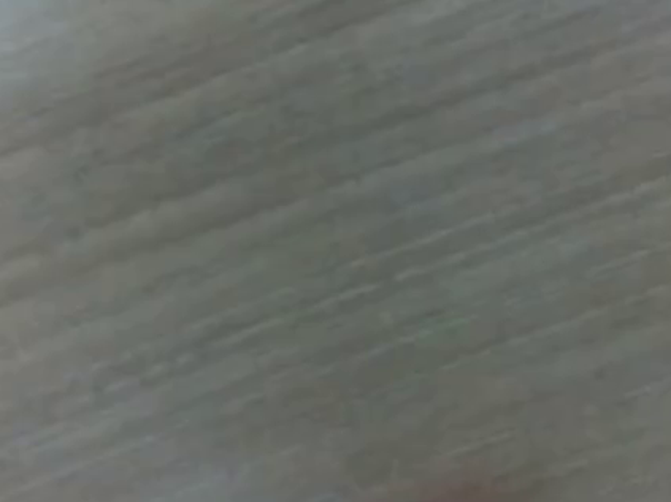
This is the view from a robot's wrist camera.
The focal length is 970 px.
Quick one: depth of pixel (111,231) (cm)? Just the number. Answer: 16.4
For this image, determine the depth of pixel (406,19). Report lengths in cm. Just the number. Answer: 16.2
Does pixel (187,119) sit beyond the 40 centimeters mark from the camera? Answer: no
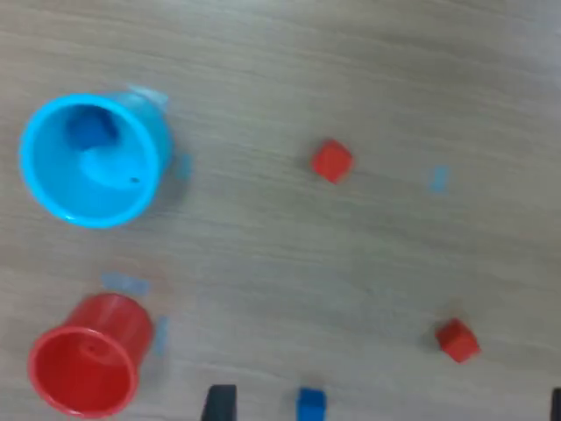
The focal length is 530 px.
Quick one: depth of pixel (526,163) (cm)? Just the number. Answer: 44.3
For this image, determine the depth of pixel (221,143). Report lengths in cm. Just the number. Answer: 45.2
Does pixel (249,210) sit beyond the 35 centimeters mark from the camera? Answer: yes
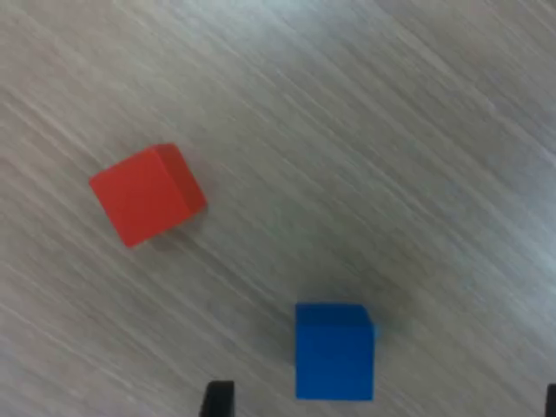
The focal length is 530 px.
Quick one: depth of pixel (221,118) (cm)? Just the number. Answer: 19.0
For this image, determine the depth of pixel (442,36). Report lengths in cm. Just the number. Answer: 18.3
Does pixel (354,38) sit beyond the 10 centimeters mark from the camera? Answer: yes
